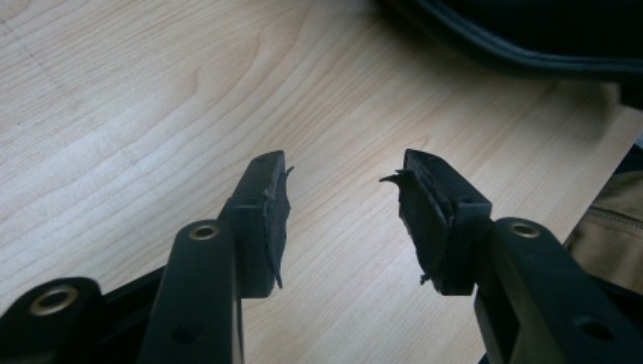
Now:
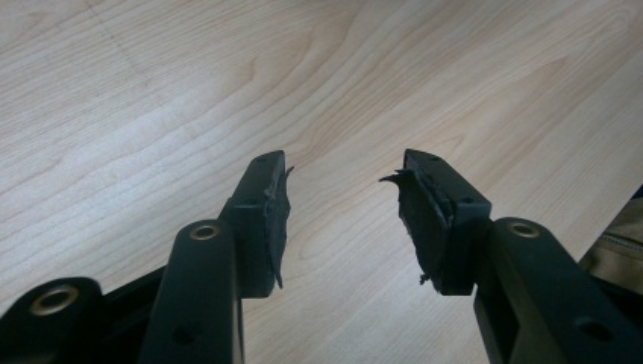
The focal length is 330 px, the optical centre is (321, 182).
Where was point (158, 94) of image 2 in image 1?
[90, 117]
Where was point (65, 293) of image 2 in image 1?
on the gripper
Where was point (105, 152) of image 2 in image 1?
[32, 187]
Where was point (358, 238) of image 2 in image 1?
[321, 257]
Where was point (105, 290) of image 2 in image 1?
hidden
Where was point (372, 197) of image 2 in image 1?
[334, 211]
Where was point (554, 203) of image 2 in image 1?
[526, 200]
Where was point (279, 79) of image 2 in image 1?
[226, 90]
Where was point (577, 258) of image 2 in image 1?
hidden
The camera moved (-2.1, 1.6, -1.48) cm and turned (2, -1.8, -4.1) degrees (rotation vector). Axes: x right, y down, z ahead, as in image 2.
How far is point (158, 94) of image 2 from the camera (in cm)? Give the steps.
Same point in image 1: (90, 117)
Lens distortion: small
Corrected for the turn = (90, 117) rotated by (-2, 1.8, 4.1) degrees = (111, 115)
Shift in x = 111 - 158 = -47 px
Pixels from centre = 111 - 321 = -210 px
Depth = (focal length × move right - pixels from centre × move ahead) / shift = (330 × (-2.1) - (-210) × (-1.48)) / (-47) = (-693 - 310.8) / (-47) = -1003.8 / (-47) = 21.4 cm
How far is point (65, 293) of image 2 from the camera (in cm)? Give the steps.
Same point in image 1: it moves with the camera, so can't triangulate
Depth by eye ≈ 5.9 cm
